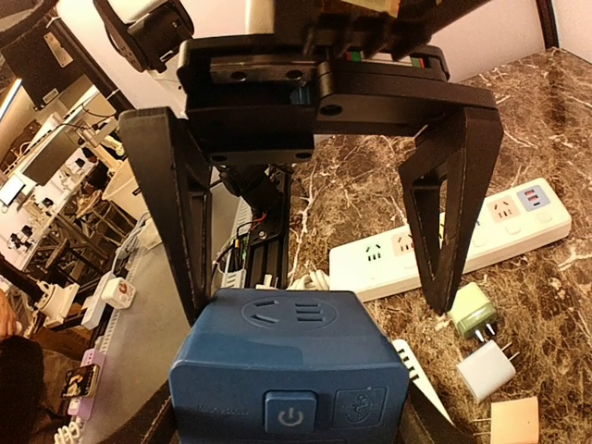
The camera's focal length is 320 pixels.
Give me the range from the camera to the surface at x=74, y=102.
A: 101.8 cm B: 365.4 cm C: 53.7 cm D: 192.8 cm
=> B
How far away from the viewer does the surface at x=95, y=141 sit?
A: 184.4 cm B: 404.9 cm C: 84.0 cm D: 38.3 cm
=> C
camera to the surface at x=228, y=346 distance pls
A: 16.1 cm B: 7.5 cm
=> B
